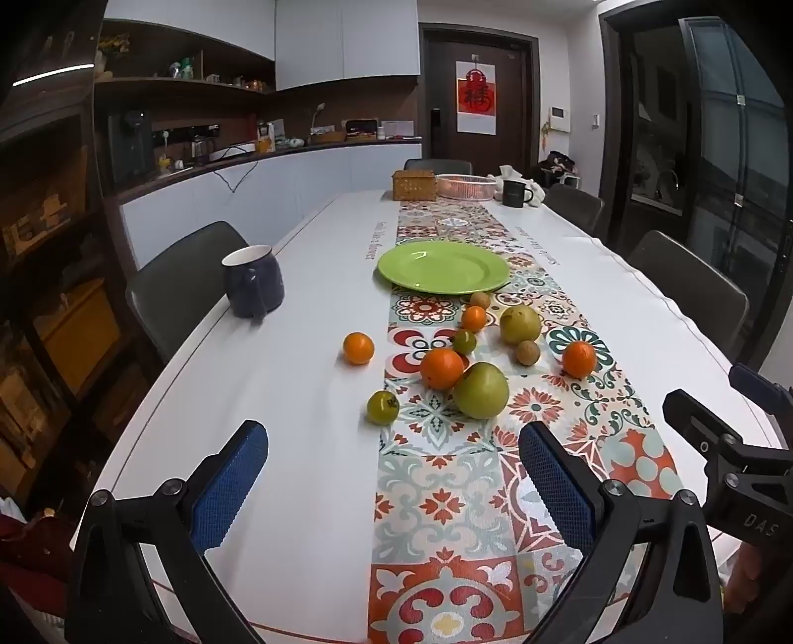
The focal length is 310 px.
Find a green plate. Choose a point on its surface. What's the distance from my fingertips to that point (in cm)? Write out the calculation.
Where the fingertips would meet: at (392, 416), depth ≈ 13.1 cm
Green plate: at (427, 267), depth ≈ 51.5 cm
Forward = object depth - fingertip depth = 51.5 - 13.1 = 38.4 cm
Right of the fingertips ≈ 6.0 cm
Down from the fingertips ≈ -15.5 cm
Straight-line distance = sqrt(forward^2 + right^2 + down^2) = sqrt(38.4^2 + 6.0^2 + (-15.5)^2) = 41.8 cm
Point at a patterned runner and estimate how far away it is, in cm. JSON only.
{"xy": [472, 560], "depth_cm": 16.0}
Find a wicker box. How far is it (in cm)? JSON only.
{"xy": [411, 184], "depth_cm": 99.2}
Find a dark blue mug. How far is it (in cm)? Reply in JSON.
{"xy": [252, 271], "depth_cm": 37.2}
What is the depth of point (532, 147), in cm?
193.1
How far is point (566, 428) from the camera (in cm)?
24.1
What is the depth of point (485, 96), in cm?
184.0
